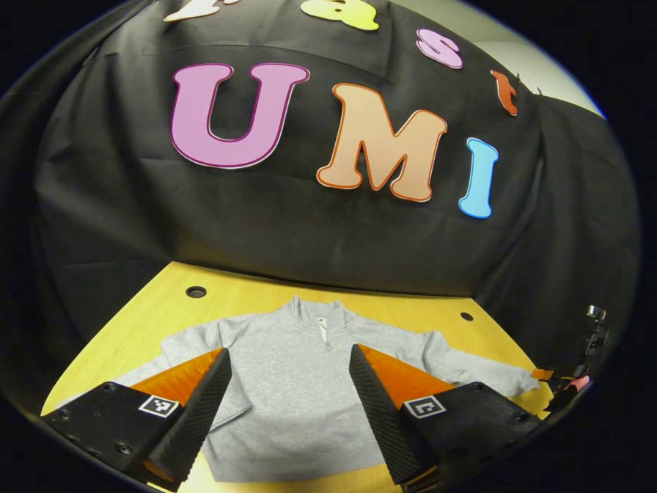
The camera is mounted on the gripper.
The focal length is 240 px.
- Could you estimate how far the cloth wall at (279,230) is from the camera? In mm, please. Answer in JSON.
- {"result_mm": 560}
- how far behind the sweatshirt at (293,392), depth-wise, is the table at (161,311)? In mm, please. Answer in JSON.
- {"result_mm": 93}
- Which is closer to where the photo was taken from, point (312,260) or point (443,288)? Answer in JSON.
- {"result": "point (312,260)"}
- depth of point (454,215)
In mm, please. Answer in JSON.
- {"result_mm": 591}
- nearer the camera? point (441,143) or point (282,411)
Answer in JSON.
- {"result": "point (282,411)"}
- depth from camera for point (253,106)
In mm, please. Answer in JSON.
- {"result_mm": 410}
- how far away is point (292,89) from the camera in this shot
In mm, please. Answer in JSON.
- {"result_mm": 402}
